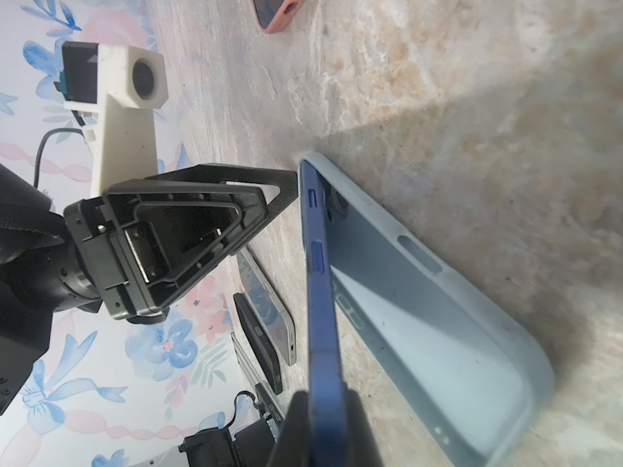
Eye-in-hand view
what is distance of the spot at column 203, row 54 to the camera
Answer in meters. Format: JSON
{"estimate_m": 0.361}
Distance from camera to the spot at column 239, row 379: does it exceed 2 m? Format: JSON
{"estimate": false}
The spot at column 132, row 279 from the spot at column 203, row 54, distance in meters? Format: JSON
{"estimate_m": 0.274}
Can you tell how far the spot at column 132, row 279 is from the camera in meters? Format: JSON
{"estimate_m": 0.181}
